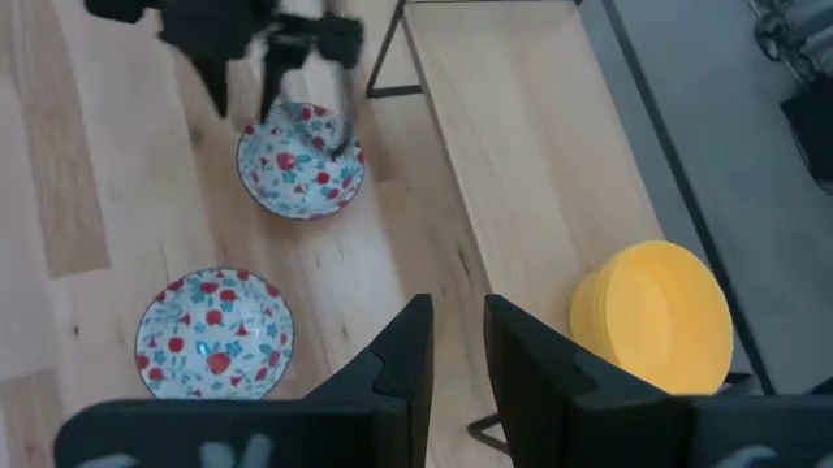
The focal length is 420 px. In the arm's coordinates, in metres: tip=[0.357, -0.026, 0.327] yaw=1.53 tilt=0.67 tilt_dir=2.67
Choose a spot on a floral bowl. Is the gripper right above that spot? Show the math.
Floral bowl: pixel (215, 337)
Going straight down, the gripper lands at: (323, 331)
Error right in the image ≈ -0.099 m
Error up in the image ≈ -0.007 m
Image right, in the arm's axes = (cos(yaw), sin(yaw)) = (cos(1.53), sin(1.53)) = (0.041, 0.999)
Image up, in the arm's axes = (-sin(yaw), cos(yaw)) = (-0.999, 0.041)
Move = error right × image right + error up × image up = -0.099 × (0.041, 0.999) + (-0.007) × (-0.999, 0.041) = (0.003, -0.099) m
Target = tip + move = (0.357, -0.026) + (0.003, -0.099) = (0.360, -0.125) m
Length of the move = √(0.003² + (-0.099)²) = 0.099 m
Lined up (within 0.02 m)? 0.099 ≥ 0.02, so no
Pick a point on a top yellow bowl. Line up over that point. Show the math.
Top yellow bowl: pixel (664, 323)
Going straight down, the gripper lands at: (323, 331)
Error right in the image ≈ 0.259 m
Error up in the image ≈ 0.005 m
Image right, in the arm's axes = (cos(yaw), sin(yaw)) = (cos(1.53), sin(1.53)) = (0.041, 0.999)
Image up, in the arm's axes = (-sin(yaw), cos(yaw)) = (-0.999, 0.041)
Move = error right × image right + error up × image up = 0.259 × (0.041, 0.999) + 0.005 × (-0.999, 0.041) = (0.006, 0.259) m
Target = tip + move = (0.357, -0.026) + (0.006, 0.259) = (0.363, 0.233) m
Length of the move = √(0.006² + 0.259²) = 0.259 m
Already lined up (within 0.02 m)? 0.259 ≥ 0.02, so no
